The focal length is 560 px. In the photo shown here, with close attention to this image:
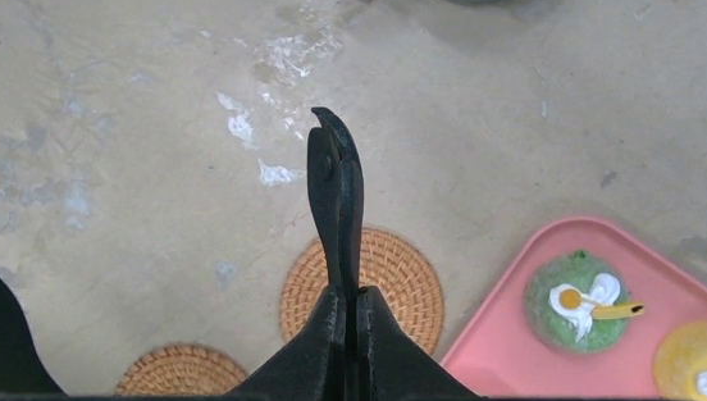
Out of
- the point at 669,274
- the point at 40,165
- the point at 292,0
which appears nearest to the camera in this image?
the point at 669,274

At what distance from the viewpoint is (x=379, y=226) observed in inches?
13.04

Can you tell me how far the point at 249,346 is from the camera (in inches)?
13.56

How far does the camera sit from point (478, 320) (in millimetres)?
320

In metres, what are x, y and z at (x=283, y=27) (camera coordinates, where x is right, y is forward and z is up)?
(-0.042, 0.339, 0.103)

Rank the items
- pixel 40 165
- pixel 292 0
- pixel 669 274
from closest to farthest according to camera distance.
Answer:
pixel 669 274 → pixel 292 0 → pixel 40 165

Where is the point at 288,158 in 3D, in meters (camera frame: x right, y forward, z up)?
(-0.039, 0.340, 0.025)

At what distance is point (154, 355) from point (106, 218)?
9.3cm

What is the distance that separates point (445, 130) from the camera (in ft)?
1.068

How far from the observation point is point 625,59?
0.310 metres

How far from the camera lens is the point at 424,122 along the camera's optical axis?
0.327m

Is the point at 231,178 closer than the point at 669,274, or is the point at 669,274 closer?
the point at 669,274

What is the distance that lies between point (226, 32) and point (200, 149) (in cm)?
7.2

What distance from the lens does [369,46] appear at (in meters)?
0.332

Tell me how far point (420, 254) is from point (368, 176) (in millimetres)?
56

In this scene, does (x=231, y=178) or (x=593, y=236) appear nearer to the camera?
(x=593, y=236)

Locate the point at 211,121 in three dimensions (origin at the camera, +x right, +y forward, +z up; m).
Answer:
(-0.087, 0.347, 0.048)

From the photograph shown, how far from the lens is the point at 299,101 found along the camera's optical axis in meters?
0.338

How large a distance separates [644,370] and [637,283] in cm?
5.0

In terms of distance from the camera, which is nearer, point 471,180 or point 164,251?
point 471,180

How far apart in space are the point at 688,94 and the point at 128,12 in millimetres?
332

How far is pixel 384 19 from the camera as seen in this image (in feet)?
1.083

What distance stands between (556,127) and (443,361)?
0.488 ft
